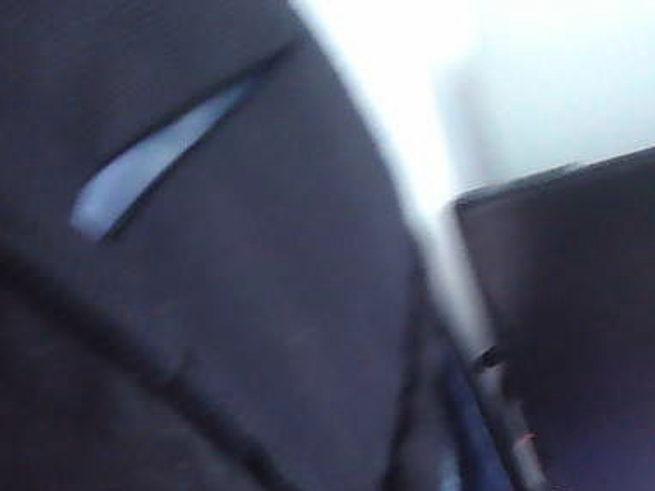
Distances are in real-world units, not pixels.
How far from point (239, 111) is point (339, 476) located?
9.7cm

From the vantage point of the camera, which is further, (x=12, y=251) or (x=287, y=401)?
(x=287, y=401)

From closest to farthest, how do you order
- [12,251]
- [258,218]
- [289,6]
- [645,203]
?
1. [12,251]
2. [258,218]
3. [289,6]
4. [645,203]

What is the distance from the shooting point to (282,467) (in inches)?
6.35

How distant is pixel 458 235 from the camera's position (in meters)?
0.46

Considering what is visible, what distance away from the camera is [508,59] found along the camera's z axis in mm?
495

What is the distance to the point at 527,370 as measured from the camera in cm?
50.5

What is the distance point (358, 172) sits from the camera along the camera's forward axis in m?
0.24

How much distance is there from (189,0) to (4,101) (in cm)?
6.3

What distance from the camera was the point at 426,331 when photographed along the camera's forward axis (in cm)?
27.5

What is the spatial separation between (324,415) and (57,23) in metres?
0.11

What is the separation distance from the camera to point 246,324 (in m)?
0.18

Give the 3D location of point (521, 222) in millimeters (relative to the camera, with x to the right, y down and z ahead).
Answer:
(110, -13, 441)

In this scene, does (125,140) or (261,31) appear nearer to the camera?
(125,140)

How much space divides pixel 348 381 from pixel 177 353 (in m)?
0.08

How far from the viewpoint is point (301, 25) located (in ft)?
0.77

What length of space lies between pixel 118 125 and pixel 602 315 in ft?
1.24

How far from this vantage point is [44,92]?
0.15 metres

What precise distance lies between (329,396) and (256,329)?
3.4 cm

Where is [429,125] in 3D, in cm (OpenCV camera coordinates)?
(6.4, -7.6, 49.5)

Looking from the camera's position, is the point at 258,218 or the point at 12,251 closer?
the point at 12,251

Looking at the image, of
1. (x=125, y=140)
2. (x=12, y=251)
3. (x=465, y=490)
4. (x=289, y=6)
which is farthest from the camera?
(x=465, y=490)

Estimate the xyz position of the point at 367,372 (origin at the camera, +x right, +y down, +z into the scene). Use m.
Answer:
(0.012, 0.037, 0.228)
